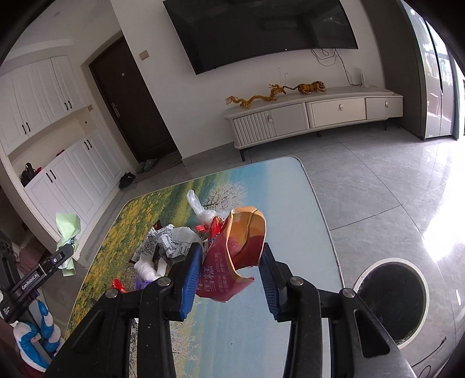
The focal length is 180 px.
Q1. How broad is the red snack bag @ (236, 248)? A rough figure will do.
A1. 3 cm

